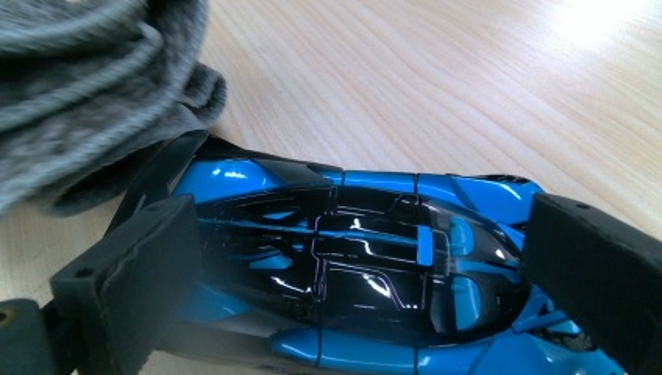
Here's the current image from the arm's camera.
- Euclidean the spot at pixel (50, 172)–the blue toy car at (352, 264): 8.6 cm.
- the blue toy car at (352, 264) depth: 8.9 cm.
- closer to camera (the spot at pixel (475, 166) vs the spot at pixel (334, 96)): The spot at pixel (475, 166).
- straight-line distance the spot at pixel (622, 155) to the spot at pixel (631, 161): 0.4 cm.
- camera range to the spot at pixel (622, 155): 14.6 cm.
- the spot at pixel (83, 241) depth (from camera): 13.3 cm.
